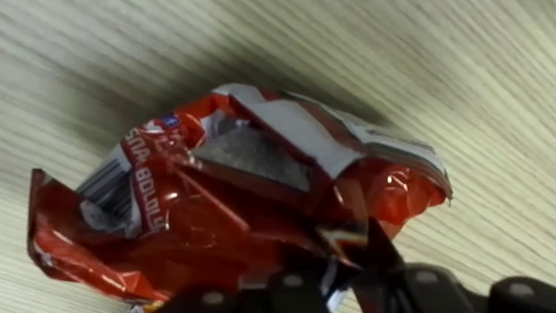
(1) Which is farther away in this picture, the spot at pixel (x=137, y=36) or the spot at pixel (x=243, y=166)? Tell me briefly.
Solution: It would be the spot at pixel (x=137, y=36).
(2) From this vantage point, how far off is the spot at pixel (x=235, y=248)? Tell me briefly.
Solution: The camera is 0.151 m from the spot at pixel (x=235, y=248).
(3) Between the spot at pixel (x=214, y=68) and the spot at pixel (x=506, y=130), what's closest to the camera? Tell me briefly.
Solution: That would be the spot at pixel (x=214, y=68).
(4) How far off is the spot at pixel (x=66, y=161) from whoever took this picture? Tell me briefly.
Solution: Its depth is about 0.215 m.
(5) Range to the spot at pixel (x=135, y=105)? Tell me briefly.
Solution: Close to 0.203 m.
